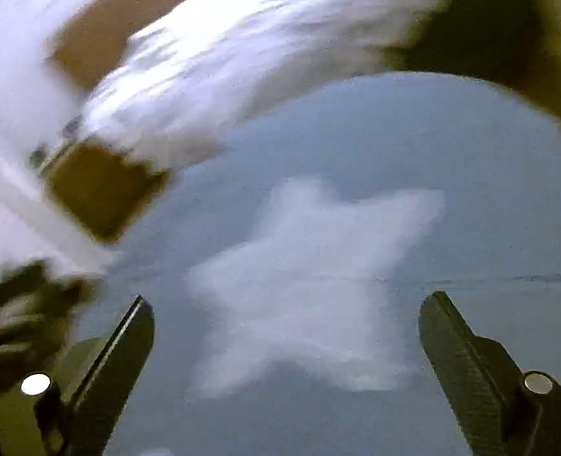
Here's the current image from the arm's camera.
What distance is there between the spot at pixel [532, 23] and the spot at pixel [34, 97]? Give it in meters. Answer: Best guess: 2.62 meters.
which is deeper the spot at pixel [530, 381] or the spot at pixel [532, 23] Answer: The spot at pixel [532, 23] is further away.
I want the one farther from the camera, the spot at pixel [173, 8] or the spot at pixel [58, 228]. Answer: The spot at pixel [173, 8], it's more distant.
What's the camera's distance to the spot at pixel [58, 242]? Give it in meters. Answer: Close to 1.53 meters.
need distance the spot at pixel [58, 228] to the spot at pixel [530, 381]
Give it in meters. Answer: approx 1.94 meters
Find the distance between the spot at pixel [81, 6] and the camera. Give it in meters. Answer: I'd say 2.09 meters.
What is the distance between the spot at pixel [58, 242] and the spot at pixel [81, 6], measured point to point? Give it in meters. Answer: ~1.62 meters
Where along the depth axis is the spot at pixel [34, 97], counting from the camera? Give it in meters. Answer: Close to 2.11 meters.
